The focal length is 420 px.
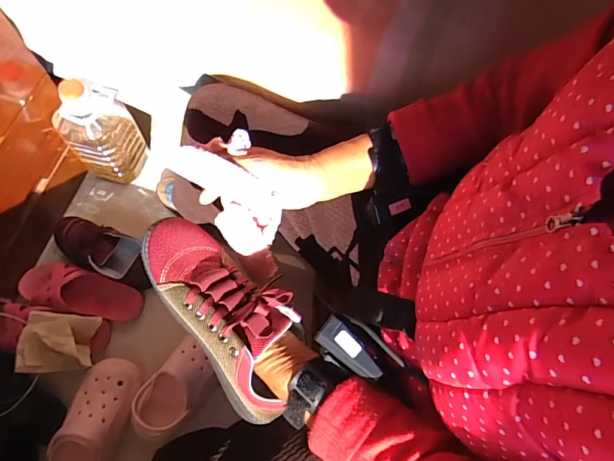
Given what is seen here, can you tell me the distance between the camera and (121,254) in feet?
2.903

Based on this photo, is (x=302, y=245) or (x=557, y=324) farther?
(x=302, y=245)

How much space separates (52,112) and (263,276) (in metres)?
0.619

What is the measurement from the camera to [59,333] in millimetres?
772

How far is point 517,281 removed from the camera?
0.229 m

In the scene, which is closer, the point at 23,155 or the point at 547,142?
the point at 547,142

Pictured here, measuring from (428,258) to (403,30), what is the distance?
32.2 centimetres

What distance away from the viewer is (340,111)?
0.565 metres

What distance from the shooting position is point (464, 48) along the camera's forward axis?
1.734ft

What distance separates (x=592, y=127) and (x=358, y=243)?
31.1 cm

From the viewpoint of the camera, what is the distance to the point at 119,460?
816mm

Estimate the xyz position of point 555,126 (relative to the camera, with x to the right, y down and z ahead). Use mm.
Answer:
(134, -56, 229)

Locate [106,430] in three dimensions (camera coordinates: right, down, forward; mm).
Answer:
(-360, 359, 742)

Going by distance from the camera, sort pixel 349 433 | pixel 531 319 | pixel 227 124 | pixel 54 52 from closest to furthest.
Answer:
pixel 531 319 < pixel 349 433 < pixel 227 124 < pixel 54 52

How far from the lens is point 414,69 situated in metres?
0.528

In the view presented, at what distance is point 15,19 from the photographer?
67.4cm

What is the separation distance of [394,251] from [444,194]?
0.074 meters

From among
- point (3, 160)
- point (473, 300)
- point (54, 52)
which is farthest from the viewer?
point (3, 160)

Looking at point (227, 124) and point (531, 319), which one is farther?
point (227, 124)

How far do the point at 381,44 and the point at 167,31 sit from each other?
1.068 ft

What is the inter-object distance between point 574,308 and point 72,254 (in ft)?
3.041

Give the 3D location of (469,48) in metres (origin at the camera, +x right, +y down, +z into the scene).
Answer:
(0.203, -0.228, 0.529)

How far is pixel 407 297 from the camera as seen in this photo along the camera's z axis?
0.386 m
